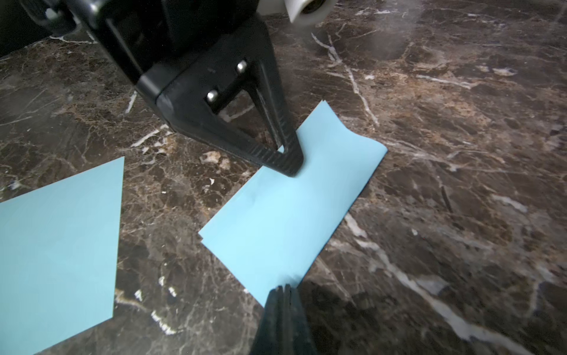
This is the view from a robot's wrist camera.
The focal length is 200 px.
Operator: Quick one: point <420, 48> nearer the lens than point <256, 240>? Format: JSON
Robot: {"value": false}
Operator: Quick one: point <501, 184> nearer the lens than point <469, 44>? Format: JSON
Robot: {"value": true}
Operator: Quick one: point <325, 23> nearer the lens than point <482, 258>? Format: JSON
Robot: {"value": false}
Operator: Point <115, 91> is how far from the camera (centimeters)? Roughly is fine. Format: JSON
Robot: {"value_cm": 23}
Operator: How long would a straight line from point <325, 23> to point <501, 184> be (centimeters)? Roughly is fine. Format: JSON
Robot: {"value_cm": 25}
